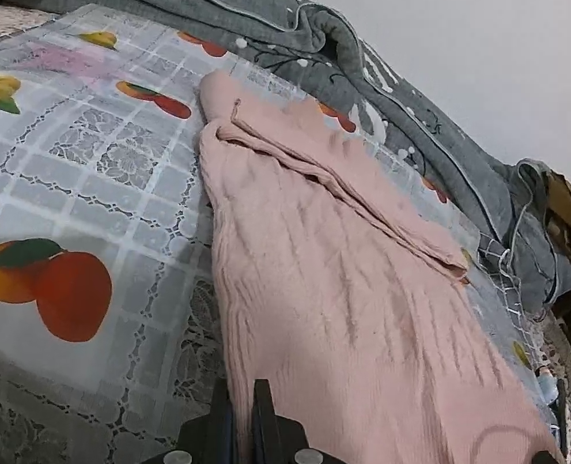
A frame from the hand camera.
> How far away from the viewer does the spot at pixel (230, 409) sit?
About 9.2 cm from the camera.
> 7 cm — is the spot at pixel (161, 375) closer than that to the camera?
No.
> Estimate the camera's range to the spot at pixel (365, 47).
I'd estimate 73.1 cm.
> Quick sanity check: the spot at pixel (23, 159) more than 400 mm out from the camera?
No.
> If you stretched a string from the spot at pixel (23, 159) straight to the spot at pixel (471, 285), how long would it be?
I get 56.4 cm.
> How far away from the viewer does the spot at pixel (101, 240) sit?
About 18.5 cm.
